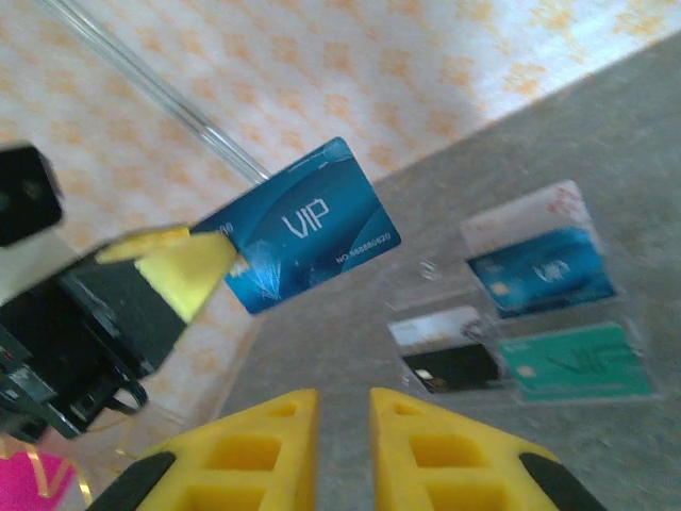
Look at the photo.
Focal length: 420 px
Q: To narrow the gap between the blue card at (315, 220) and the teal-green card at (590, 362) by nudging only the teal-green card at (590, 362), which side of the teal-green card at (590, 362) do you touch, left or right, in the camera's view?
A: right
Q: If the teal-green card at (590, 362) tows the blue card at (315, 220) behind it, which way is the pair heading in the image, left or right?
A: right
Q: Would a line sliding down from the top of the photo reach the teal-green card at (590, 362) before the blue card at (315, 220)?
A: no
